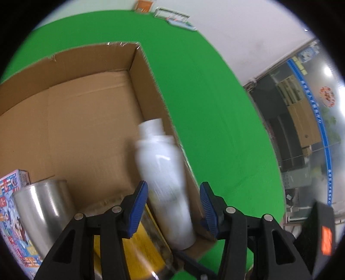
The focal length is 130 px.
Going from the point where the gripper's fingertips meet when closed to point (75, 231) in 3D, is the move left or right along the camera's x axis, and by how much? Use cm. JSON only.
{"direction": "left", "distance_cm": 5.3}

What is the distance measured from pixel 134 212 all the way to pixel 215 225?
0.051 meters

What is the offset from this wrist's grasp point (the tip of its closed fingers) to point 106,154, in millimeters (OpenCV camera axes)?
(-102, -24, 53)

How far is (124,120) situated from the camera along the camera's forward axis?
0.694ft

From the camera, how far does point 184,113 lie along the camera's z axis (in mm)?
288

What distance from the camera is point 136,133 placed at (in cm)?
21.4

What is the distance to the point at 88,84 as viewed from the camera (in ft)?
0.636

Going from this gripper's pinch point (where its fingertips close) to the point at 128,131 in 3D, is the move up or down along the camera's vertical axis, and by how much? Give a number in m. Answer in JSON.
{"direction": "up", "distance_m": 0.062}

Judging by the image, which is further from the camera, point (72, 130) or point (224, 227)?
point (72, 130)

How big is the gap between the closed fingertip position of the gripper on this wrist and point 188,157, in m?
0.135

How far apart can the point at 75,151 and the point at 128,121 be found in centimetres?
10.3

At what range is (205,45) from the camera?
1.526 feet

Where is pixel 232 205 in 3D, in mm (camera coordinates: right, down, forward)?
(145, 141, 281)

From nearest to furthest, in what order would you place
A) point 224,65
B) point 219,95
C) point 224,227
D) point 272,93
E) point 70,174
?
point 224,227, point 70,174, point 219,95, point 224,65, point 272,93

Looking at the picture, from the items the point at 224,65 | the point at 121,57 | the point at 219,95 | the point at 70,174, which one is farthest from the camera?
the point at 224,65

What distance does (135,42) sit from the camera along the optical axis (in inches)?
11.47

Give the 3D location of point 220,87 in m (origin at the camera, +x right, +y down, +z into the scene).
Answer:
(0.159, -0.202, 0.392)

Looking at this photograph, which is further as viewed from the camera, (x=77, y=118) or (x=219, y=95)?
(x=219, y=95)

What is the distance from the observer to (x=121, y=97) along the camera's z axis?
219 millimetres

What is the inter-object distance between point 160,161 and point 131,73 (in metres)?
0.207

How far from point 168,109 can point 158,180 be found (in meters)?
0.173

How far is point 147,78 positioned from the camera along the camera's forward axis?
19.9cm

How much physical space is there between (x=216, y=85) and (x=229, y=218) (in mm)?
416

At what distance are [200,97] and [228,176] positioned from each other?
0.216 meters

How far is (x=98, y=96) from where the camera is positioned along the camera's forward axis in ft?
0.655

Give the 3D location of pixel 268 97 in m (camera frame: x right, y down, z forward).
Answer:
(1.592, -0.838, 1.674)

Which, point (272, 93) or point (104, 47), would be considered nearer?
point (104, 47)
